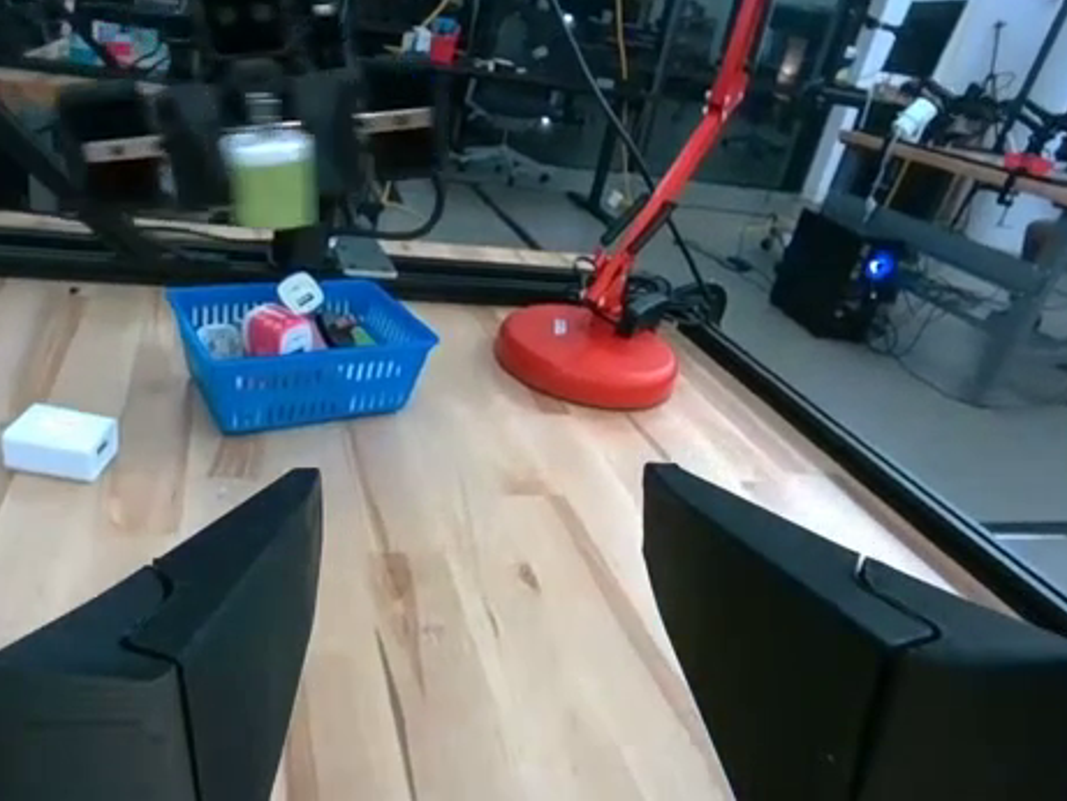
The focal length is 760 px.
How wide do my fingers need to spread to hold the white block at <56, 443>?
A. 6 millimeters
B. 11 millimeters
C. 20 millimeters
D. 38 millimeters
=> D.
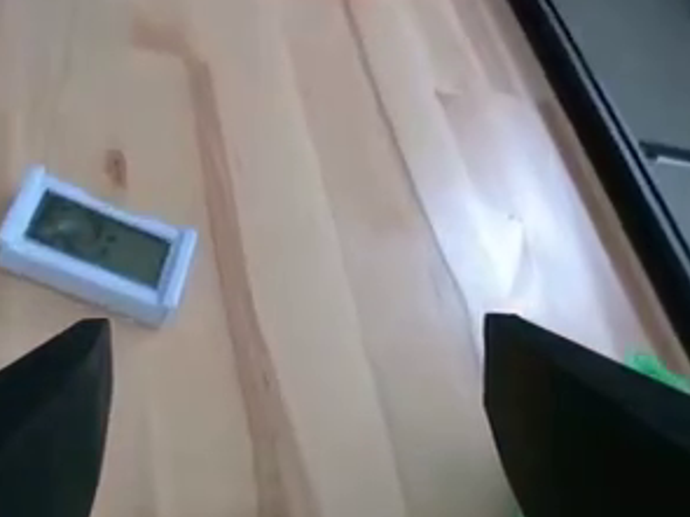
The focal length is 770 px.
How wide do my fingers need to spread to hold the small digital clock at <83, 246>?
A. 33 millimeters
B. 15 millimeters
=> A.
